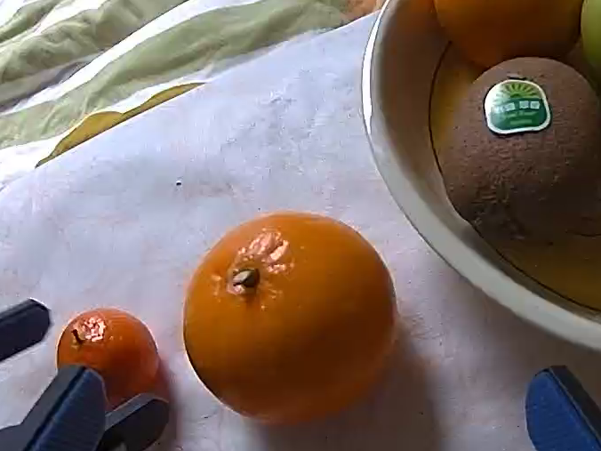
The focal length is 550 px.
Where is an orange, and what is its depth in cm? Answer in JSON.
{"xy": [290, 326], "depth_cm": 13.0}
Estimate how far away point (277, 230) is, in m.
0.15
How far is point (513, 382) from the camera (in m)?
0.15
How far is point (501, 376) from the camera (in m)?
0.15
